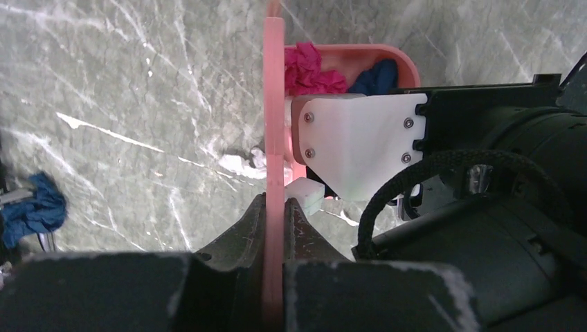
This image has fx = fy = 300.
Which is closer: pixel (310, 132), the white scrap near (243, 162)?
pixel (310, 132)

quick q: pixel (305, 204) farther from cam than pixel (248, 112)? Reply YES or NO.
NO

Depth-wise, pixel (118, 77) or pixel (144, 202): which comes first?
pixel (118, 77)

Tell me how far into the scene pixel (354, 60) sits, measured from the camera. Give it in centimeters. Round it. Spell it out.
twenty-six centimetres

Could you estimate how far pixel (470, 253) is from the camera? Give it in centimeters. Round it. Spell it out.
eight centimetres

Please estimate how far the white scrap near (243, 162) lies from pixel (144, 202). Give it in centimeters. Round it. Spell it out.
twelve centimetres

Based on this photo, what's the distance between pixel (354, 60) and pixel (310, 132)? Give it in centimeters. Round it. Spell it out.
twelve centimetres

